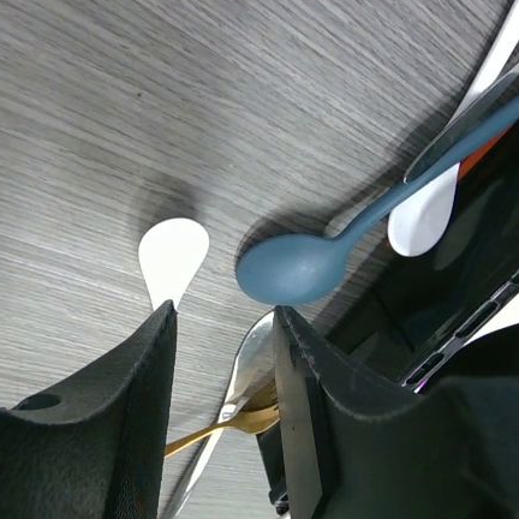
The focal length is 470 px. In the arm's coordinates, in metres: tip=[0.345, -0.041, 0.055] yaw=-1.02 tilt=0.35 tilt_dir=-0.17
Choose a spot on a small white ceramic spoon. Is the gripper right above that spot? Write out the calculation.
Small white ceramic spoon: pixel (174, 246)
Spot straight below the gripper: (207, 254)
Gap right in the picture ≈ -0.012 m
Gap up in the picture ≈ 0.006 m
Picture right, in the arm's axes = (cos(yaw), sin(yaw)) = (cos(-1.02), sin(-1.02)) = (0.523, -0.852)
Picture up, in the arm's axes = (-sin(yaw), cos(yaw)) = (0.852, 0.523)
Move = gap right × picture right + gap up × picture up = -0.012 × (0.523, -0.852) + 0.006 × (0.852, 0.523) = (-0.001, 0.013) m
Goal = tip + move = (0.345, -0.041) + (-0.001, 0.013) = (0.344, -0.028) m
Distance to move = √((-0.001)² + 0.013²) = 0.013 m
Lined up (within 0.02 m)? 0.013 < 0.02, so yes
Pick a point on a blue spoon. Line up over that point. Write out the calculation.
Blue spoon: pixel (290, 269)
Spot straight below the gripper: (207, 254)
Gap right in the picture ≈ 0.032 m
Gap up in the picture ≈ -0.010 m
Picture right, in the arm's axes = (cos(yaw), sin(yaw)) = (cos(-1.02), sin(-1.02)) = (0.523, -0.852)
Picture up, in the arm's axes = (-sin(yaw), cos(yaw)) = (0.852, 0.523)
Move = gap right × picture right + gap up × picture up = 0.032 × (0.523, -0.852) + (-0.010) × (0.852, 0.523) = (0.008, -0.032) m
Goal = tip + move = (0.345, -0.041) + (0.008, -0.032) = (0.353, -0.073) m
Distance to move = √(0.008² + (-0.032)²) = 0.033 m
Already lined up (within 0.02 m)? 0.033 ≥ 0.02, so no
